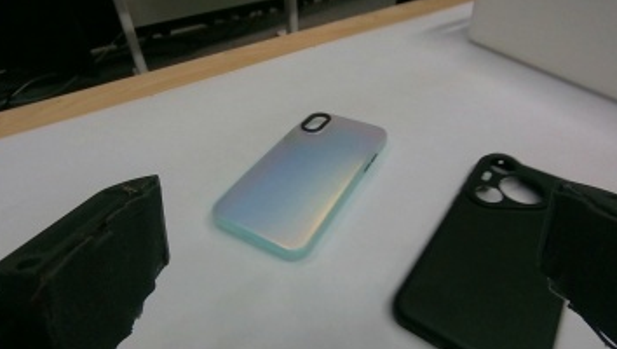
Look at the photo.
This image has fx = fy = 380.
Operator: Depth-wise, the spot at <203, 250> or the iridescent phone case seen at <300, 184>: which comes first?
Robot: The spot at <203, 250>
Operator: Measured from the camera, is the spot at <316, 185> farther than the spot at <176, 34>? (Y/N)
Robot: N
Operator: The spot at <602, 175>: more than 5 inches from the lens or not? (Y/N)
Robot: Y
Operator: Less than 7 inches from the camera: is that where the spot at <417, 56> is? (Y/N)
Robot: N
